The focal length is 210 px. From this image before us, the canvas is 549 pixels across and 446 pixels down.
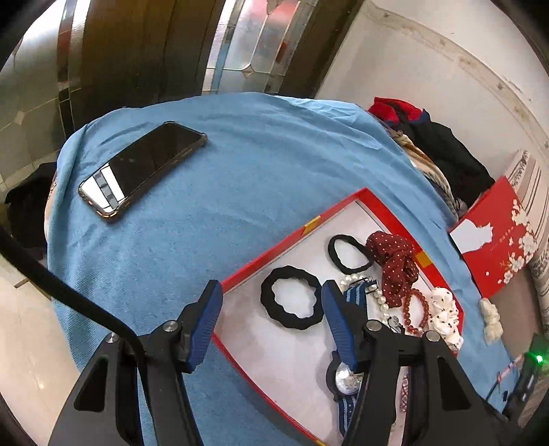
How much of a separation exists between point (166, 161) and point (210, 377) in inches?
8.46

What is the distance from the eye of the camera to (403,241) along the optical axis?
199mm

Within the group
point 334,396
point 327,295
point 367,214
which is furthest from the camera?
point 367,214

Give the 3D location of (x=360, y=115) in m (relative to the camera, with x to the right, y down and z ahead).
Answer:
(0.238, -0.311, 0.478)

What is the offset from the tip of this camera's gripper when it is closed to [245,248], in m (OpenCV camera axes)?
(-0.025, -0.018, 0.057)

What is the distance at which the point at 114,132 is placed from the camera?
0.711 feet

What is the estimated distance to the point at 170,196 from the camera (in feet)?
0.63

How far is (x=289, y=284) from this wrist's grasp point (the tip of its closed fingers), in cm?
5.1

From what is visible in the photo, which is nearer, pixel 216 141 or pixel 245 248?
pixel 245 248

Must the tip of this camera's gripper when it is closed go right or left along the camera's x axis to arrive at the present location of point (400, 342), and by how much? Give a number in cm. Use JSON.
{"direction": "right", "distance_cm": 5.0}

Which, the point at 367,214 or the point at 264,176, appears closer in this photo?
the point at 264,176

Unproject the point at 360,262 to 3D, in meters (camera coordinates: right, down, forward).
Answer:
(0.098, 0.037, 0.221)

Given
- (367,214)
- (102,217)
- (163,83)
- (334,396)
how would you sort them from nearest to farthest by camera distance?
(334,396)
(102,217)
(367,214)
(163,83)

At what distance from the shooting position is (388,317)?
0.19m

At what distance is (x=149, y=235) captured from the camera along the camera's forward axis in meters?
0.16

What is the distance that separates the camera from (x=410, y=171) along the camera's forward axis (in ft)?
1.43

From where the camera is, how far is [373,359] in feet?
0.18

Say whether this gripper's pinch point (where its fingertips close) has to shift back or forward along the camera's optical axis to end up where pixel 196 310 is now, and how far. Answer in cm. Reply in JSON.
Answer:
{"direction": "back", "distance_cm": 4.7}

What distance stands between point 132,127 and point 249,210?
224 mm

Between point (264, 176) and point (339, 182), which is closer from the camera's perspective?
point (264, 176)

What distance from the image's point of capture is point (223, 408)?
0.353 feet

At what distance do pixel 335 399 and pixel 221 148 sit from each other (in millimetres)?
303

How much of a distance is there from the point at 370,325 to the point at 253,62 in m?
0.88

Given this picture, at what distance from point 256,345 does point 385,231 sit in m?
0.23

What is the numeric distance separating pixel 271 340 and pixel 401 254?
155 millimetres

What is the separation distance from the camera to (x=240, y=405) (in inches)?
4.43

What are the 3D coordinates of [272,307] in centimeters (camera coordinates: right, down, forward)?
(0.0, 6.1, 15.7)
